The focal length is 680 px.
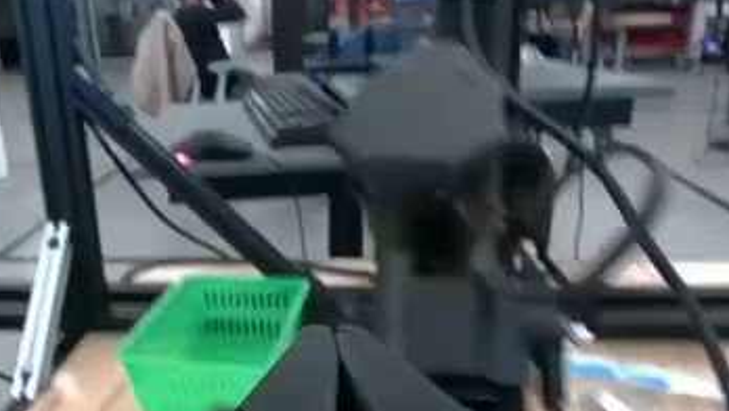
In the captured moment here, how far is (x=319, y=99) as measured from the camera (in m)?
1.221

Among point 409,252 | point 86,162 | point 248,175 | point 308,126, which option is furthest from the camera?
point 308,126

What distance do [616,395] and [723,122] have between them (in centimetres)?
511.8

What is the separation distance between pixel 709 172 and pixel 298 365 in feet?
15.032

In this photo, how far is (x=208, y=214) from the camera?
0.580 meters

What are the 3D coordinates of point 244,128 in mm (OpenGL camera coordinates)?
(-203, 127, -1128)

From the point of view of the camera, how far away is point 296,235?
39.81 inches

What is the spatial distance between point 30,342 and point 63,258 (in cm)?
7.7

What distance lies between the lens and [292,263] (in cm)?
59.5

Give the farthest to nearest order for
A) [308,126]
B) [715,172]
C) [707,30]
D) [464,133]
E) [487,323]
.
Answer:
1. [707,30]
2. [715,172]
3. [308,126]
4. [464,133]
5. [487,323]

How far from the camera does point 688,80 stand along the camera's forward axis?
5.218 metres

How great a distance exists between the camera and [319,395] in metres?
0.077

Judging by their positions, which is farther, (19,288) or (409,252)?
(19,288)

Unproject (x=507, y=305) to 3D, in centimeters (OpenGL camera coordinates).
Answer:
(4.6, -3.3, -23.0)

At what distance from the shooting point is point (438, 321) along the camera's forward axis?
23.3 cm

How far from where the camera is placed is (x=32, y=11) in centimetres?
51.3

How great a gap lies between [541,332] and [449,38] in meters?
0.194

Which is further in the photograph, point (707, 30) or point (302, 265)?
point (707, 30)

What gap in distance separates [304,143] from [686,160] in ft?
12.913

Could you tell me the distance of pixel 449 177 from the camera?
0.246 m

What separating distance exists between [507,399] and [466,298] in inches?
1.41

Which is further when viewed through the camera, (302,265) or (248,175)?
(248,175)

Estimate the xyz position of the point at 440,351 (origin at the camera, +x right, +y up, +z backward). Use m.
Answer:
(0.025, -0.048, -0.228)
